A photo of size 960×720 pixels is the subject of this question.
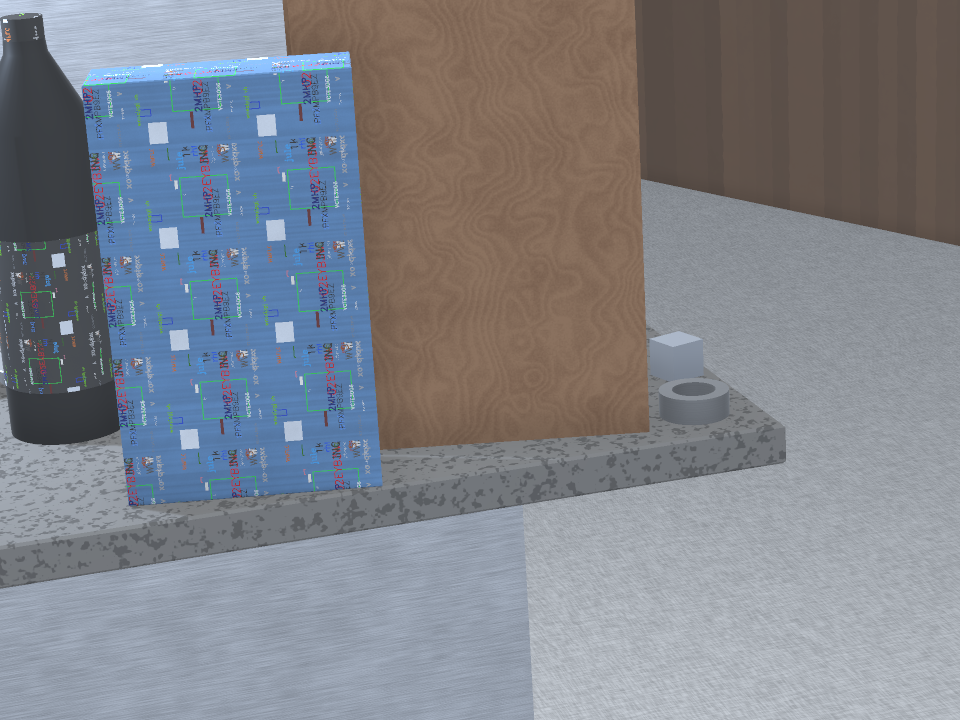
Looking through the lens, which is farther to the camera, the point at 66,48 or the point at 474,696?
the point at 474,696

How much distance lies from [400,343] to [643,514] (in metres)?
2.440

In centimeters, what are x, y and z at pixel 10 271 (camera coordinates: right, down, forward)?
(-34.1, -6.4, 157.6)

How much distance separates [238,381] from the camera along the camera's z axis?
145.9 centimetres

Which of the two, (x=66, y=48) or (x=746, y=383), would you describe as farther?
(x=746, y=383)

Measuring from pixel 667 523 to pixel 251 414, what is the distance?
8.142 feet

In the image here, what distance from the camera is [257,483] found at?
58.32 inches

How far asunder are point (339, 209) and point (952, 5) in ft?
13.919

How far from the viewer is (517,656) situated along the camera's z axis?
2.376 metres

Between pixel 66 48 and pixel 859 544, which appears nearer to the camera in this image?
pixel 66 48

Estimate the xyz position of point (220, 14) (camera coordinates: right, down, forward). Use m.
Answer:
(-0.250, -0.333, 2.092)

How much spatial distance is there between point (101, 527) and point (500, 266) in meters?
0.329

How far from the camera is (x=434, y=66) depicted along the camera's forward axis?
58.21 inches

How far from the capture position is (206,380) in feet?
4.780

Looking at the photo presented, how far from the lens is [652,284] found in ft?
17.660

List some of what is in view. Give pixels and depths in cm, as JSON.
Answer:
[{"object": "bottle", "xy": [49, 252], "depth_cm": 156.7}]

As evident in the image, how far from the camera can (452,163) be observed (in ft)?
4.919

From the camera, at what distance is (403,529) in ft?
7.533
